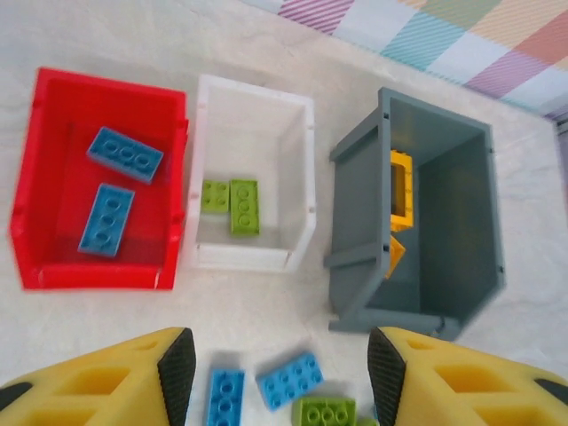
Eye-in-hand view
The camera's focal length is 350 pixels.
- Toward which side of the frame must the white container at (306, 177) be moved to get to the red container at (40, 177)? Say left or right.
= left
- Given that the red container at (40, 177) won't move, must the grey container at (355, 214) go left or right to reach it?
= left
